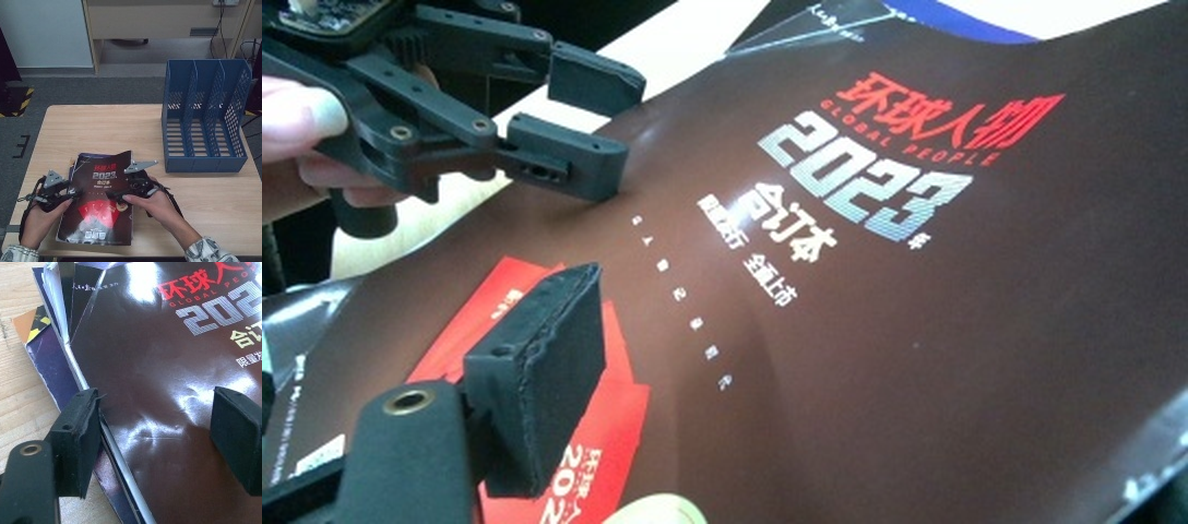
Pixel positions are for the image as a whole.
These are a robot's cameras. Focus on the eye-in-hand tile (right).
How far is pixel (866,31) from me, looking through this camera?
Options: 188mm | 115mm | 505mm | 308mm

188mm

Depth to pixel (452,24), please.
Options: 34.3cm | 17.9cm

17.9cm

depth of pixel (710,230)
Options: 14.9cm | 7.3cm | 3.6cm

14.9cm

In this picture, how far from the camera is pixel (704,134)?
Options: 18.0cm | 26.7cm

18.0cm

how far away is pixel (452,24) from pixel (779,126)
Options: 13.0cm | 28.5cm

13.0cm

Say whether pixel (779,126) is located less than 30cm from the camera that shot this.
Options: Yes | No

Yes

